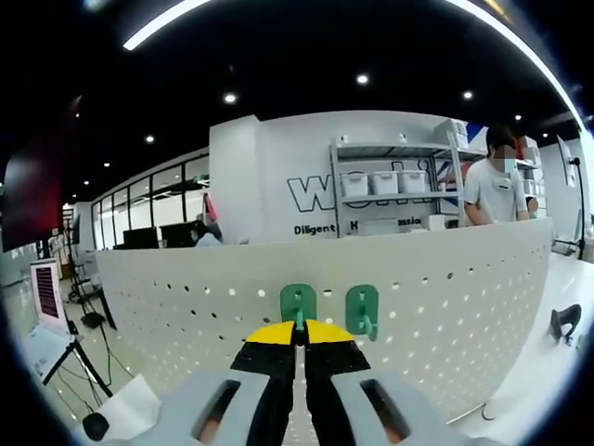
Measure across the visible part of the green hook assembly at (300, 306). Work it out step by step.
Actual size ≈ 2.6 cm
Edges: (280, 306), (316, 306)
Size in pixels = 316 - 280 = 36 px
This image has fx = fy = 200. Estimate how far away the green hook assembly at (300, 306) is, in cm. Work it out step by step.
Distance = focal length × actual size / size in pixels = 200 × 2.6 / 36 = 14.4 cm
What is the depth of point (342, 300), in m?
0.137
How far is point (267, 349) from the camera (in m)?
0.073
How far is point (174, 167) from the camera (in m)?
3.288
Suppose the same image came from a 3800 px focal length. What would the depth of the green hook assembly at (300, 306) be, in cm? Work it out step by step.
Distance = focal length × actual size / size in pixels = 3800 × 2.6 / 36 = 274.4 cm
